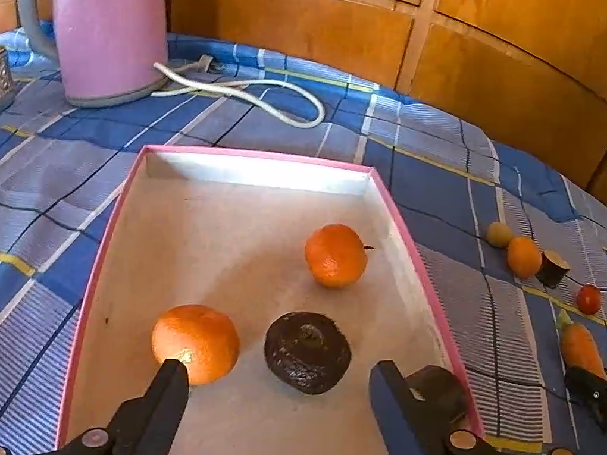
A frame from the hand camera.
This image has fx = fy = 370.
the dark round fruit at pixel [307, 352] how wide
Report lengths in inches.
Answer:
About 1.7 inches.
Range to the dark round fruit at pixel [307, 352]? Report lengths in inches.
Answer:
I'd say 6.6 inches.
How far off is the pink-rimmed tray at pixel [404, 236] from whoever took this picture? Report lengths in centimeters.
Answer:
Looks like 23.6 centimeters.
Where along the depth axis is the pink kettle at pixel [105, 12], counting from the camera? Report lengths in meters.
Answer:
That's 0.297 meters.
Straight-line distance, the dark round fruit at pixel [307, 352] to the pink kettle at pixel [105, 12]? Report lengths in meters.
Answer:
~0.402 meters
